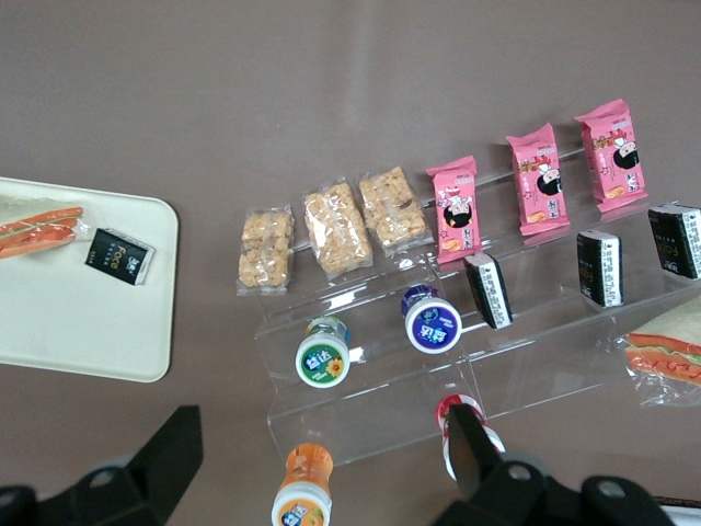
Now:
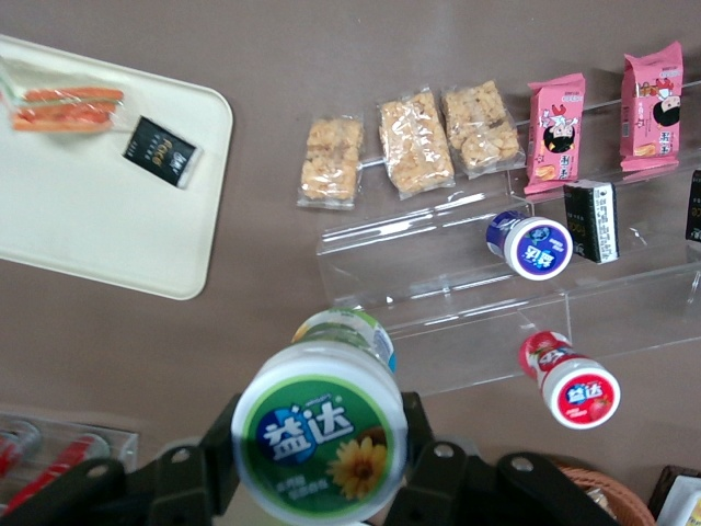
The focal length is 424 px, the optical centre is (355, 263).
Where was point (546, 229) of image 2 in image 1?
[434, 310]
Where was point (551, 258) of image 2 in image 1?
[444, 333]
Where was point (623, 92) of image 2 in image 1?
[513, 166]
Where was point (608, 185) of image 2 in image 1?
[491, 262]
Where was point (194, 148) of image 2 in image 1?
[146, 250]
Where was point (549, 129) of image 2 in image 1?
[448, 209]
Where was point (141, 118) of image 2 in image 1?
[98, 230]
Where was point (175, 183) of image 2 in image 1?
[133, 282]
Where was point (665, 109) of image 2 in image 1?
[547, 181]
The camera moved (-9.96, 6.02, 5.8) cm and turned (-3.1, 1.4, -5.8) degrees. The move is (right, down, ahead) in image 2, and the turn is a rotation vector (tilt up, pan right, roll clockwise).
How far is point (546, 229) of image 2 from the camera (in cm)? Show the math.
Same point in image 1: (434, 310)
Lens distortion: small
With the camera's turn undone = (434, 310) rotated by (3.1, -1.4, 5.8) degrees = (419, 294)
Shift in x = 419 - 546 = -127 px
Pixels from centre = 419 - 355 = 64 px
Depth = (focal length * move right - pixels from centre * move ahead) / shift = (424 * (-9.96) - 64 * 5.8) / (-127) = (-4223.04 - 371.2) / (-127) = -4594.24 / (-127) = 36.2 cm
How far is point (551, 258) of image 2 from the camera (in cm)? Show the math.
Same point in image 1: (444, 333)
Lens distortion: small
With the camera's turn undone = (444, 333) rotated by (3.1, -1.4, 5.8) degrees = (426, 317)
Shift in x = 426 - 551 = -125 px
Pixels from centre = 426 - 355 = 71 px
Depth = (focal length * move right - pixels from centre * move ahead) / shift = (424 * (-9.96) - 71 * 5.8) / (-125) = (-4223.04 - 411.8) / (-125) = -4634.84 / (-125) = 37.1 cm
